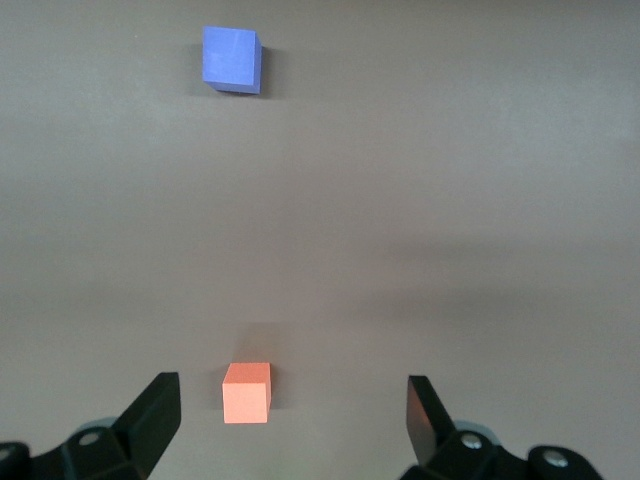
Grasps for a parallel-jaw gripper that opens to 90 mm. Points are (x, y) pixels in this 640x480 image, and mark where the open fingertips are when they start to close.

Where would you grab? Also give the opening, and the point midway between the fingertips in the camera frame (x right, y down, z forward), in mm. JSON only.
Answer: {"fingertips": [[221, 390], [275, 391]], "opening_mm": 80, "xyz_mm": [-110, 221, 571]}

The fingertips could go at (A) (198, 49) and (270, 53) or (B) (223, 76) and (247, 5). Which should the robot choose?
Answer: A

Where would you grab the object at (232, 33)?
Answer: [[200, 61], [267, 65]]

